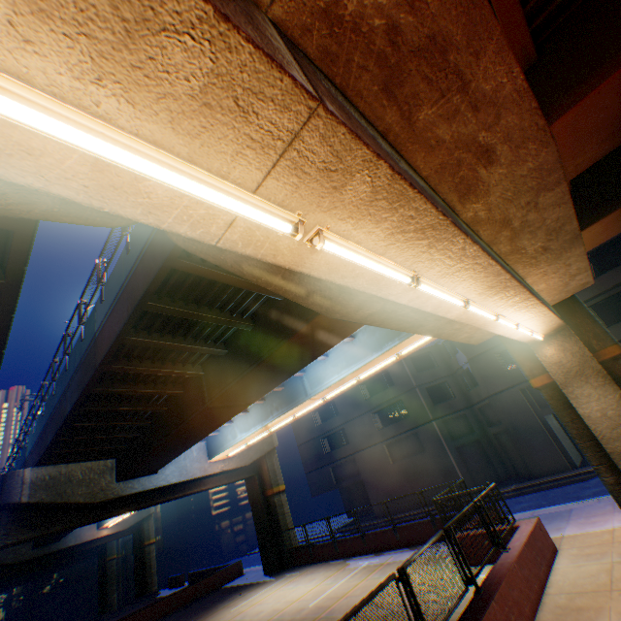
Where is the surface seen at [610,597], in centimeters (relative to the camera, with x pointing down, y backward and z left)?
(628, -680, -657)

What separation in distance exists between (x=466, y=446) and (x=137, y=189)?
29.7 m

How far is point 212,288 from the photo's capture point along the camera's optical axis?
27.9 feet

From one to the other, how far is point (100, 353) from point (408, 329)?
9323mm

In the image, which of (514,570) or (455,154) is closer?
(455,154)

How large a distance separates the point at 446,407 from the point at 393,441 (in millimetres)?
5866

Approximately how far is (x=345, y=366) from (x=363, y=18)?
12.3 metres

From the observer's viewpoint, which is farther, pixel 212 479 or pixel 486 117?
pixel 212 479

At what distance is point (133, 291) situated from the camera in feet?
26.7

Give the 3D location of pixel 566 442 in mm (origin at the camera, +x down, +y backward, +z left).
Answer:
(9178, -21516, -17717)

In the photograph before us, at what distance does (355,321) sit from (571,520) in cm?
1234

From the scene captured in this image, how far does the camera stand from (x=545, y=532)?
9.92m

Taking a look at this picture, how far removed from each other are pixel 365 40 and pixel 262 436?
19.9 meters

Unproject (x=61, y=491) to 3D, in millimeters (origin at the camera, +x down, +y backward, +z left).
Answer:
(8897, -15266, 12236)

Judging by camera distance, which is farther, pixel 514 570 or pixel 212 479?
pixel 212 479

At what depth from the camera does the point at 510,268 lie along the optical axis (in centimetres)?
729

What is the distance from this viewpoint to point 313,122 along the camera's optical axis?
7.34 ft

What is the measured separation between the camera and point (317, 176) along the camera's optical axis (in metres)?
2.63

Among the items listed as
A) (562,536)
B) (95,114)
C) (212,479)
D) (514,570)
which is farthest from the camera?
(212,479)

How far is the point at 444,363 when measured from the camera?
1130 inches

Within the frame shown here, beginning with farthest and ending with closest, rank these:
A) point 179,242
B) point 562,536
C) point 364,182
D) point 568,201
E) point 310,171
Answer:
point 562,536
point 568,201
point 179,242
point 364,182
point 310,171

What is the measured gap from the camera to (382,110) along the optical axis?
3.59m

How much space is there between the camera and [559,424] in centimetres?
2312
